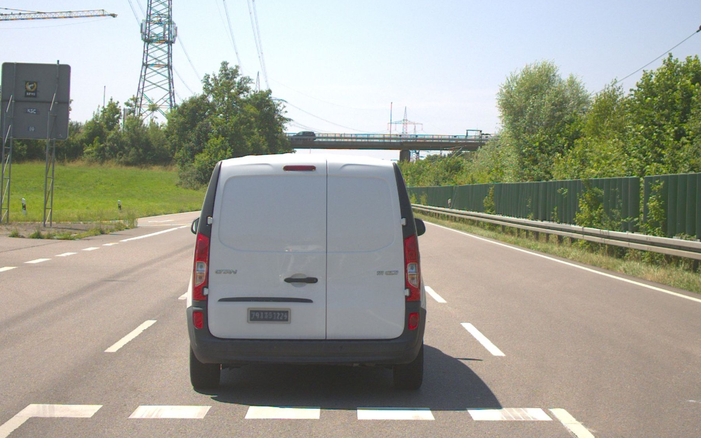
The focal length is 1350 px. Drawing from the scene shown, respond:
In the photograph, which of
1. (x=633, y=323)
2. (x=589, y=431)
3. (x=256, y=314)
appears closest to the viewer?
(x=589, y=431)

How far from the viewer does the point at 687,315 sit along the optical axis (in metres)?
16.9

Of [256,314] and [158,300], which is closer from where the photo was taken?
[256,314]

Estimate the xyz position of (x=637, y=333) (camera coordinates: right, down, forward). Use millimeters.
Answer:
(3126, 1241, 14700)

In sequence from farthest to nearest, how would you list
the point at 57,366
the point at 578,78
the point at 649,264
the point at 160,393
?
the point at 578,78 > the point at 649,264 > the point at 57,366 > the point at 160,393

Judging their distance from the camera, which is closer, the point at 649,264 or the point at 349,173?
the point at 349,173

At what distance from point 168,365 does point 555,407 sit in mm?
3484

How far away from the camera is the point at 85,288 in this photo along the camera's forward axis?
1988 centimetres

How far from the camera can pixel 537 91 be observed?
60186 millimetres

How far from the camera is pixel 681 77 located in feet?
119

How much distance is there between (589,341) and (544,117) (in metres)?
46.2

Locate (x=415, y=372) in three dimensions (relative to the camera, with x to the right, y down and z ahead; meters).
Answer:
(0.46, 1.09, 9.62)

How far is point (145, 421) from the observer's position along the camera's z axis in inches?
347

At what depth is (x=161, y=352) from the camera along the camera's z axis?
12.3 m

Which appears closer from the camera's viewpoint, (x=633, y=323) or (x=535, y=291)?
(x=633, y=323)

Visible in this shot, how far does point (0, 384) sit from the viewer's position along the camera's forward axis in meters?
10.3

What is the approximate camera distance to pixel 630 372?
11.4 metres

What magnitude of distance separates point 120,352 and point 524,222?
112ft

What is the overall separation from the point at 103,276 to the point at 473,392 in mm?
13586

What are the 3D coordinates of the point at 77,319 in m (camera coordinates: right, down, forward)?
(-3.12, 1.14, 15.37)

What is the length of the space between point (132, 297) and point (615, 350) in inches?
308

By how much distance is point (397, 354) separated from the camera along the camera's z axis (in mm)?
9398

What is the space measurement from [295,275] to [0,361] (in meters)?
3.56
